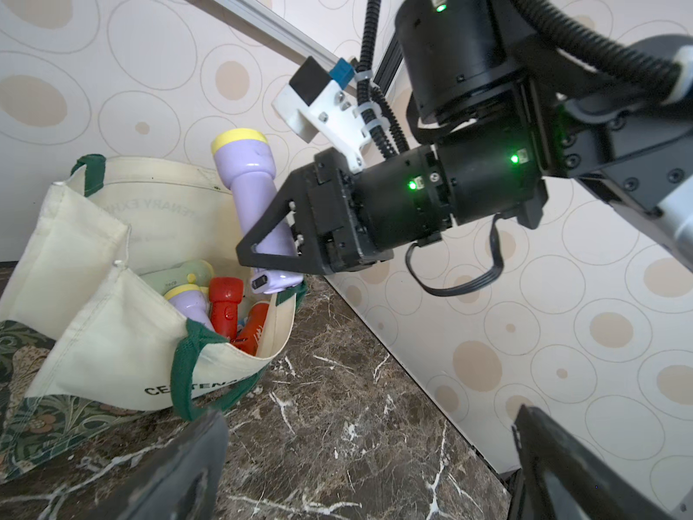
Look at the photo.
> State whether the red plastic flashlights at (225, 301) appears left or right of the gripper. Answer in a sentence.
Compared with the jaws, the red plastic flashlights at (225, 301) are off to the left.
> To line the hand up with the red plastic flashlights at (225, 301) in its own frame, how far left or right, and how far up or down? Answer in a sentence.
In the end effector's frame, pointing the fingers straight at the red plastic flashlights at (225, 301) calls for a shift of 201 millimeters left and 142 millimeters down.
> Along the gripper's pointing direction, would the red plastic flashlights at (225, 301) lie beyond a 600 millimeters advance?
Nope.
